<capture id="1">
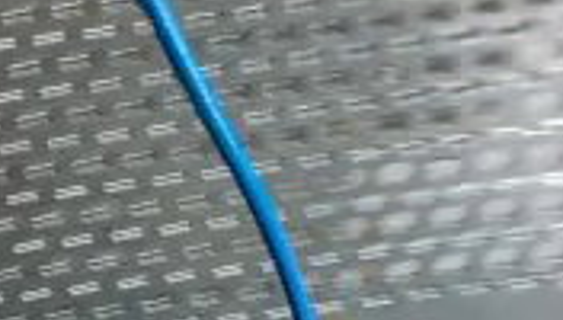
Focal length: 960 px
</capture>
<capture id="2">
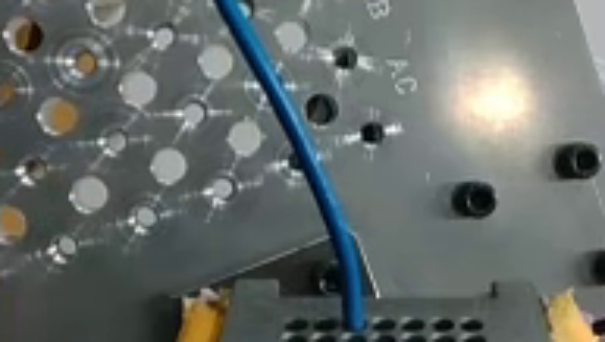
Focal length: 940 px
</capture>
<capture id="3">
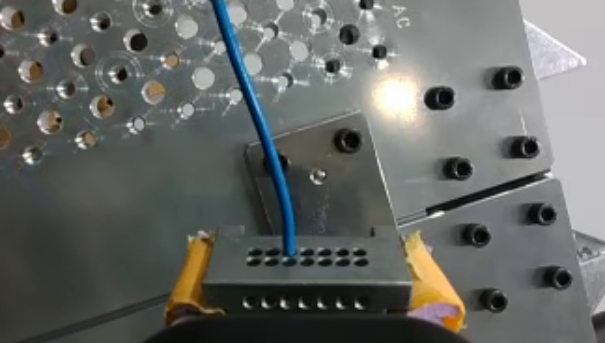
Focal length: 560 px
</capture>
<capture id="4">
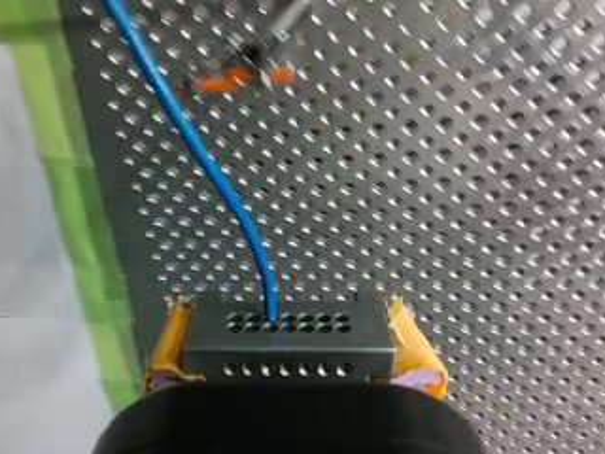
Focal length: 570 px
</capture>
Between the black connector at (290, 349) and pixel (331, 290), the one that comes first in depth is the black connector at (290, 349).
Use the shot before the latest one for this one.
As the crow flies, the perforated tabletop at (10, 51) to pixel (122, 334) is 117mm.
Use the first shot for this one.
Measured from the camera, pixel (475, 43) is 383mm away.
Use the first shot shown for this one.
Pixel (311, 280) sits 392mm from the camera.
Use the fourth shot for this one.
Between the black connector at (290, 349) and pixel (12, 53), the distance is 350mm.
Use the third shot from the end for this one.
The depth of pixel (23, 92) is 229mm.
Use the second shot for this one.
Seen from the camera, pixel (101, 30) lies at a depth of 230mm.
